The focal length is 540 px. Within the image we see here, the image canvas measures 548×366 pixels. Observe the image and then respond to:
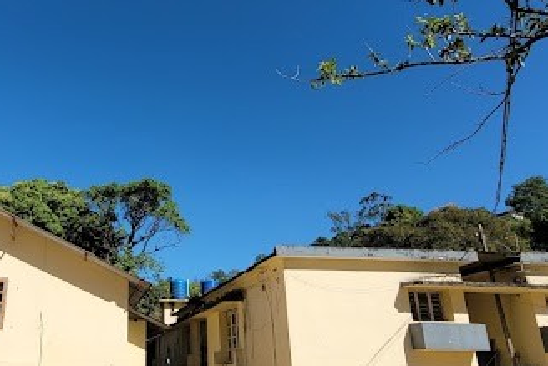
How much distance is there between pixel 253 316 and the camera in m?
15.4

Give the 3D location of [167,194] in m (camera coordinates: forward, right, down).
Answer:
(29.07, -6.03, 0.62)

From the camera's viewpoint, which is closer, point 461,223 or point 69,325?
point 69,325

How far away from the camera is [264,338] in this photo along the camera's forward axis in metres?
14.6

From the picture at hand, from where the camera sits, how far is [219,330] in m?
18.0

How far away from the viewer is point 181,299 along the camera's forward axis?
29.1 meters

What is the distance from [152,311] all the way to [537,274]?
67.8 ft

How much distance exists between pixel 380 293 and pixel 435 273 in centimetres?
181

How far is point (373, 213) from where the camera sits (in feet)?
135

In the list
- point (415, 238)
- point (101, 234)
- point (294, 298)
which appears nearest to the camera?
point (294, 298)

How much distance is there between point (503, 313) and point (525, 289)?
63.0 inches

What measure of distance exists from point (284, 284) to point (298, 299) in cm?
46

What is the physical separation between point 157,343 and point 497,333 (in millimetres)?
17914

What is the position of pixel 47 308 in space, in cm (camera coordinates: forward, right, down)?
(1354, -607, 335)

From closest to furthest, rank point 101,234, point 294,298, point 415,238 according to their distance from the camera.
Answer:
point 294,298 → point 101,234 → point 415,238

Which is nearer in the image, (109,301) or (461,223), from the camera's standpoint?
(109,301)

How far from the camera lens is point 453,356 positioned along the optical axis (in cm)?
1439

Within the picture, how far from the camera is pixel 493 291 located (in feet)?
48.8

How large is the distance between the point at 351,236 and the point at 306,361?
1095 inches

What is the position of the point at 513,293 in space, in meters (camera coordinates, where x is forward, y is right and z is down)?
(15.43, 5.70, 2.69)

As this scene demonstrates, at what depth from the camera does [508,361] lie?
1575cm

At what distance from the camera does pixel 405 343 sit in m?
14.0
